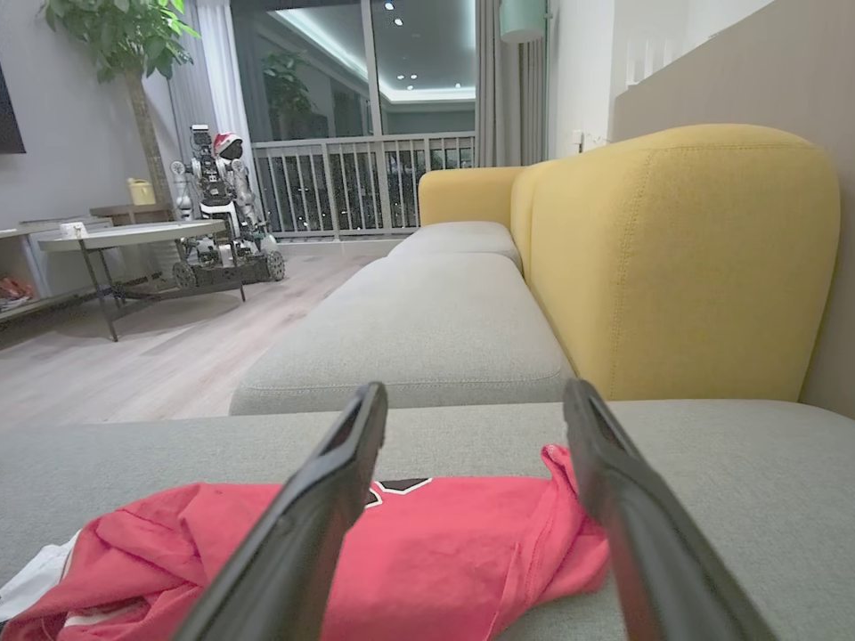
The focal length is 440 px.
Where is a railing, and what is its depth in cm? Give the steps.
Location: (338, 183)
Endpoints: (363, 137), (368, 234)
Size in the image = √((368 - 363)² + (234 - 137)²) = 97 px
Actual size ≈ 82.7 cm
Depth = focal length · actual size / size in the image = 440 · 82.7 / 97 = 375.1 cm
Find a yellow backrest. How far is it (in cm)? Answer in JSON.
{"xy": [687, 216], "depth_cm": 54.8}
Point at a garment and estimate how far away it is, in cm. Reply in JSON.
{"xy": [469, 548], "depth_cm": 26.0}
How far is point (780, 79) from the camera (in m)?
0.702
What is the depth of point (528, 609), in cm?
25.5
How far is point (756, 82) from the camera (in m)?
0.768
